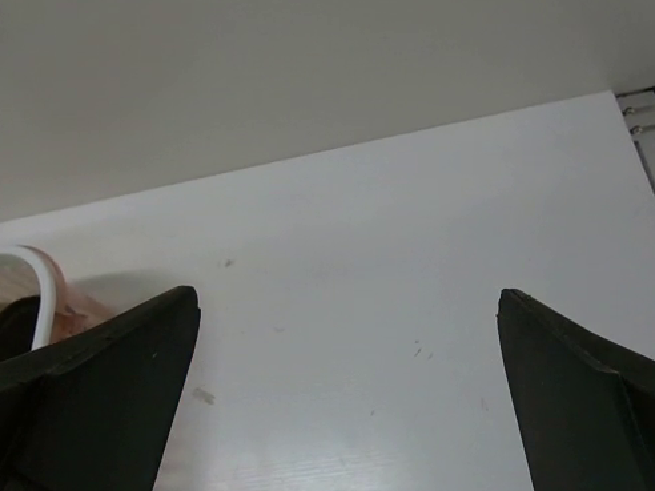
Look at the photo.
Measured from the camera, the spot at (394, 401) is fifty-six centimetres away.
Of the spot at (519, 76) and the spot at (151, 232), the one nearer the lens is the spot at (519, 76).
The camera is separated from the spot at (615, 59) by sixty centimetres.
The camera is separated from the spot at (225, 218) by seventy-three centimetres.
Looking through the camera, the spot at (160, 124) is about sixty-six centimetres away.
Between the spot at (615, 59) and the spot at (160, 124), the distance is fifty-six centimetres.
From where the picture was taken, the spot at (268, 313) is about sixty-five centimetres away.
